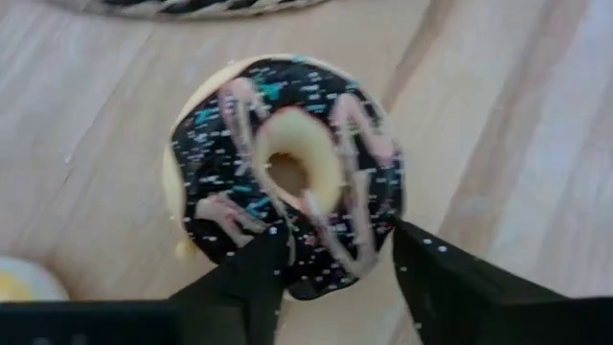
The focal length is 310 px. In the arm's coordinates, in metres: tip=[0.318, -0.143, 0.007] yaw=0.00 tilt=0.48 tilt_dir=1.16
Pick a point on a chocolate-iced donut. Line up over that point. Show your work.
Chocolate-iced donut: at (316, 105)
Going straight down, the gripper lands at: (337, 230)
Error right in the image ~ -0.012 m
Error up in the image ~ 0.039 m
Image right, in the arm's axes = (cos(yaw), sin(yaw)) = (cos(0.00), sin(0.00)) = (1.000, 0.000)
Image up, in the arm's axes = (-sin(yaw), cos(yaw)) = (0.000, 1.000)
Move = error right * image right + error up * image up = -0.012 * (1.000, 0.000) + 0.039 * (0.000, 1.000) = (-0.012, 0.039) m
Target = tip + move = (0.318, -0.143) + (-0.012, 0.039) = (0.306, -0.104) m
Length of the move = sqrt((-0.012)**2 + 0.039**2) = 0.041 m
Lined up to begin with (within 0.02 m)? 0.041 >= 0.02, so no
